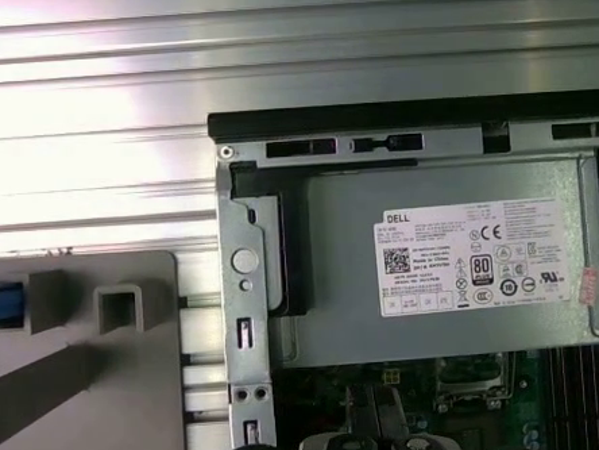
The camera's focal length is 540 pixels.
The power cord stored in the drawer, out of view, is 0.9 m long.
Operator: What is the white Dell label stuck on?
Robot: The white Dell label is stuck on a flat metal power supply box inside the computer case.
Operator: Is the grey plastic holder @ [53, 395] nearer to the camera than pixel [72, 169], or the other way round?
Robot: the grey plastic holder @ [53, 395]
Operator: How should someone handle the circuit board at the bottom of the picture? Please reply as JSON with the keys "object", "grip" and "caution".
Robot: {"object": "circuit board", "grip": "hold it by its edges", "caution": "disconnect the power, guard against static and avoid pressing on the components"}
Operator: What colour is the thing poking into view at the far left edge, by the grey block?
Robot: It is blue.
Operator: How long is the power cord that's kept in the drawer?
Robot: 0.9 m
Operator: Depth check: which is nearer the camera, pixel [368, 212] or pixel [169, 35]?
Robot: pixel [368, 212]
